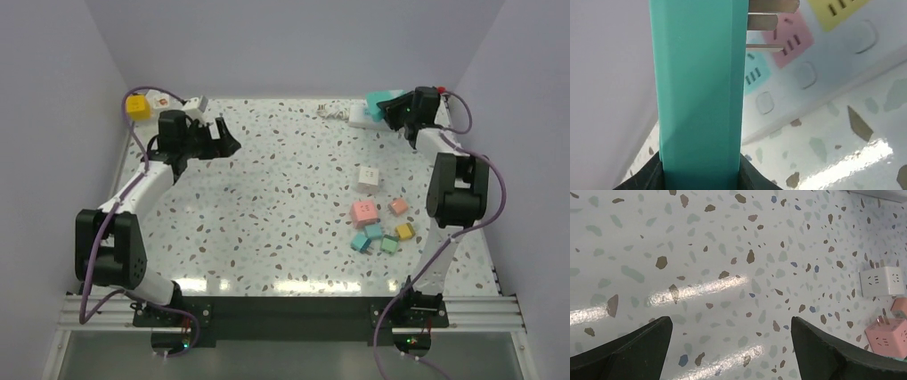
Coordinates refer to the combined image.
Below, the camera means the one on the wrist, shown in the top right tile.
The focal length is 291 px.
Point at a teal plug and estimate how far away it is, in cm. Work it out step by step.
Pixel: (698, 90)
Opposite edges: (658, 110), (741, 110)
Apparent size = 741 - 658 = 83 px
Real size ≈ 3.0 cm
Distance = focal length · real size / apparent size = 291 · 3.0 / 83 = 10.5 cm
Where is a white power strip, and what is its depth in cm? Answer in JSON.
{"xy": [847, 24], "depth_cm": 16.4}
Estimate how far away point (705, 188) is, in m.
0.117
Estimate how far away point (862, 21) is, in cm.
15.7
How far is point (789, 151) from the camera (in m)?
0.252
